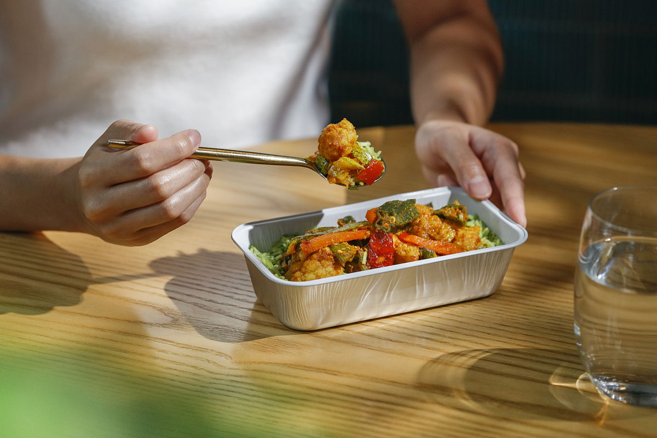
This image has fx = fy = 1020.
The Euclidean distance from the aluminum foil container at (384, 280) to point (543, 354) measures 11.2cm.
Relative to the camera, the metal spoon at (241, 157) sits at a depth of 67.2cm.
The camera sees the aluminum foil container at (384, 280) at a depth of 66.1cm.
Point (326, 359) lies at roughly 64.2cm from the camera.
The estimated depth of point (461, 326) from the camera is 68.0cm.
